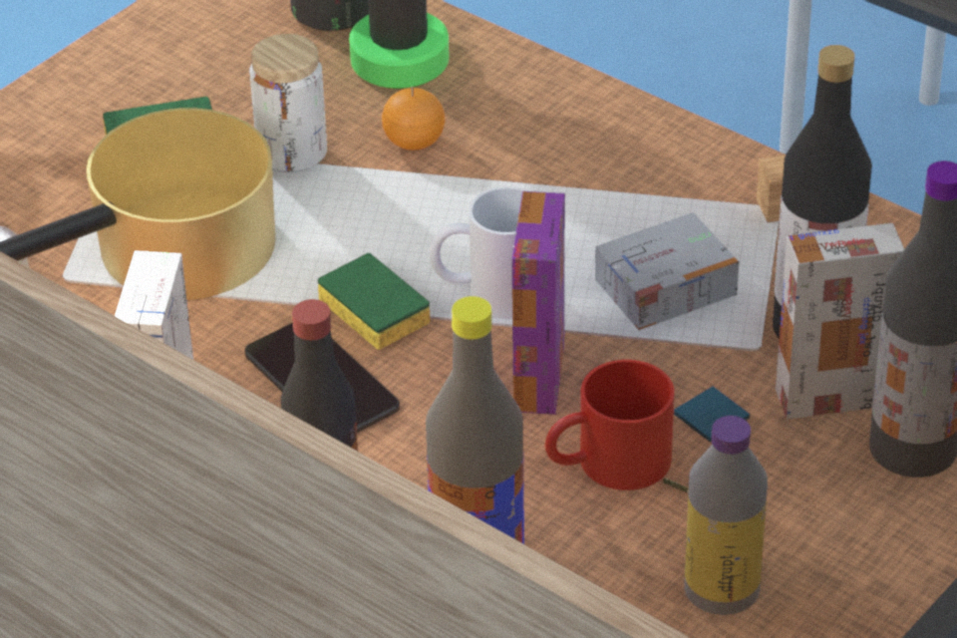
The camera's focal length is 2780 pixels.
Q: Estimate how far from the lens the pot near (174, 184) is. No need to be exact. Use a full sentence.
A: The pot near (174, 184) lies at roughly 9 feet from the camera.
Q: Estimate how far from the lens the tile near (708, 411) is. No need to be exact. Use a full sentence.
A: The tile near (708, 411) lies at roughly 8 feet from the camera.
Q: Estimate how far from the lens the box near (538, 301) is. No need to be exact. Use a full sentence.
A: The box near (538, 301) lies at roughly 8 feet from the camera.
Q: Estimate how far from the lens the spot at (61, 53) is. No need to be exact. Use a full sentence.
A: The spot at (61, 53) lies at roughly 9 feet from the camera.
